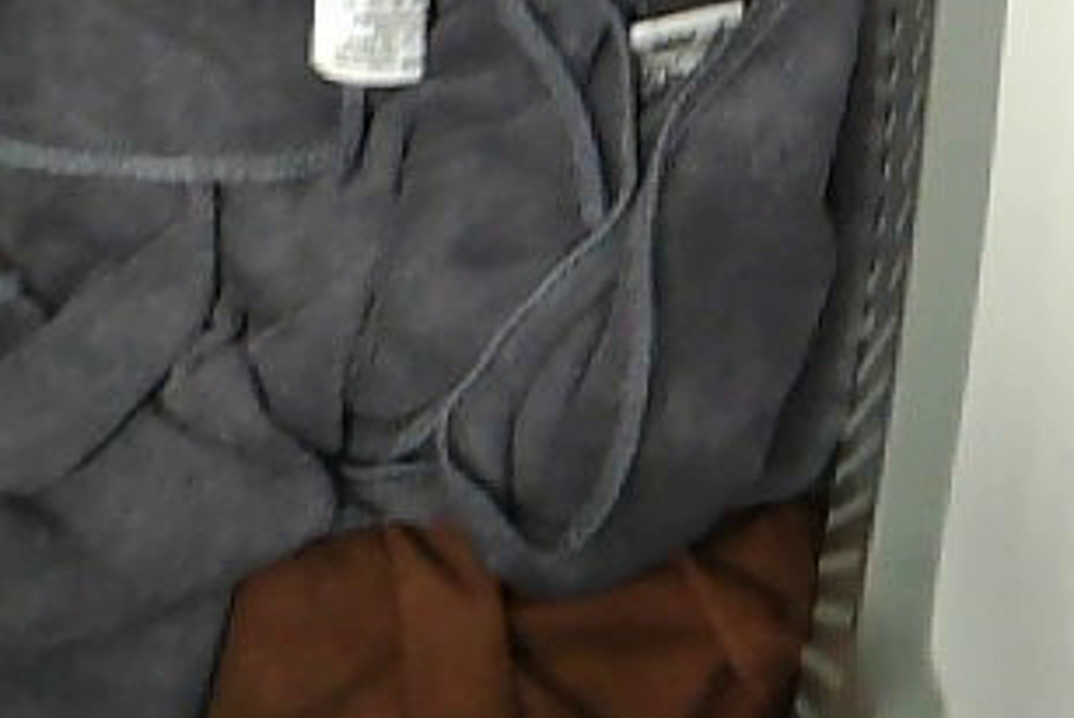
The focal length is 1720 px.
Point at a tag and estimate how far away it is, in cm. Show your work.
Location: (369, 12)
Opposite edges: (317, 16), (425, 22)
Span in pixels = √((425 - 317)² + (22 - 16)²) = 108 px
Real span ≈ 2.3 cm
Distance from the camera = focal length · real span / span in pixels = 1720 · 2.3 / 108 = 36.6 cm
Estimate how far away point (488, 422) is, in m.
0.379
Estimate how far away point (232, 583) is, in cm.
37.2
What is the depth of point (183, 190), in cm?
37.6
